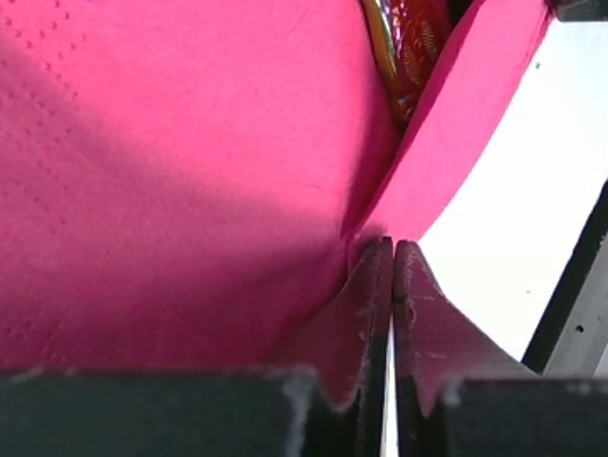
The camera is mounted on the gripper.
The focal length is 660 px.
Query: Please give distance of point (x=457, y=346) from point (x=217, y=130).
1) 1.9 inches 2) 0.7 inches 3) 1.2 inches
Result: 1)
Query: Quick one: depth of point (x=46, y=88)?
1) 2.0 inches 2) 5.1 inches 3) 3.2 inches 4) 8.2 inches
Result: 3)
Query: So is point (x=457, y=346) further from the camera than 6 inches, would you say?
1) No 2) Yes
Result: 1)
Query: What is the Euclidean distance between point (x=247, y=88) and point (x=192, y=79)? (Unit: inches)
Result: 0.4 inches
